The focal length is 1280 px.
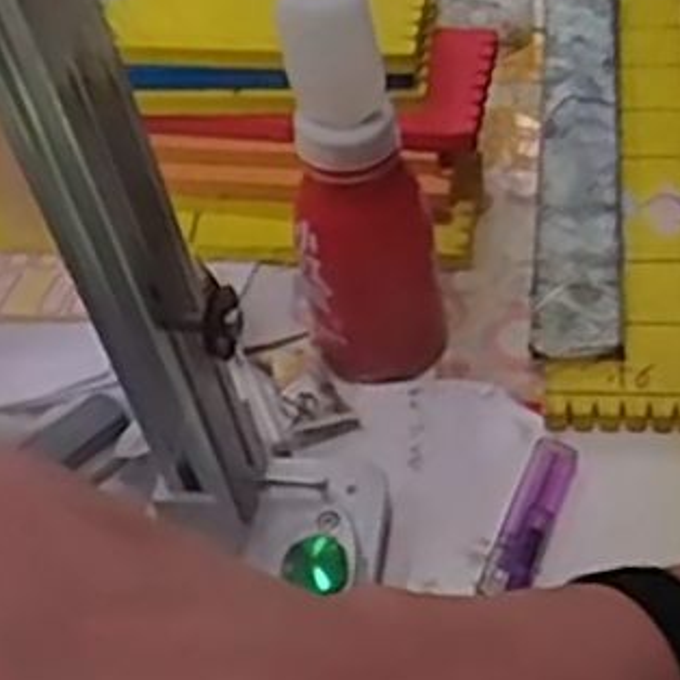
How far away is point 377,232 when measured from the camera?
0.526m

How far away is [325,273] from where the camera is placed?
534 mm

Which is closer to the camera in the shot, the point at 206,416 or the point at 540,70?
the point at 206,416

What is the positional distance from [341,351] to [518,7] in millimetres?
271

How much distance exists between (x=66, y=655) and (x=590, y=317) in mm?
376

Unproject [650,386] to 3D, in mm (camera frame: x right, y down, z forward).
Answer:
(134, 20, 541)

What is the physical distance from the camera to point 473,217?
626 millimetres

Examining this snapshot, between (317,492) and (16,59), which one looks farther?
(317,492)

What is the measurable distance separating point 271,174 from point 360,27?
0.168 m

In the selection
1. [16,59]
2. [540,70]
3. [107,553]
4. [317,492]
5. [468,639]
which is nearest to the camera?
[107,553]

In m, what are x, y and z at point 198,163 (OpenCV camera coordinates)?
(-0.069, -0.087, 0.639)

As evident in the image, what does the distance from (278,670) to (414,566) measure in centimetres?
27.0

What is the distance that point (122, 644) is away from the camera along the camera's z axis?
230 mm

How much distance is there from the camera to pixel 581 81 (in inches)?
25.97

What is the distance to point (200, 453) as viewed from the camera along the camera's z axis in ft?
1.518

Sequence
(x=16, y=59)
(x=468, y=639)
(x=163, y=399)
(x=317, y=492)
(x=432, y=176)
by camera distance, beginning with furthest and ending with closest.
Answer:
1. (x=432, y=176)
2. (x=317, y=492)
3. (x=163, y=399)
4. (x=16, y=59)
5. (x=468, y=639)

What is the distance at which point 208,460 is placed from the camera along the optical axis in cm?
46.8

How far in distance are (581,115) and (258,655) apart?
45.7 centimetres

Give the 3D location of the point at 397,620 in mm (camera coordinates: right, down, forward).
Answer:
(12, 59, 274)

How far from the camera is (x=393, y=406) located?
22.23 inches

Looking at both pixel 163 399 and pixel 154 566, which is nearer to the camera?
pixel 154 566

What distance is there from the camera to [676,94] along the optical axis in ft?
2.169

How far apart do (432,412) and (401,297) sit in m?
0.052
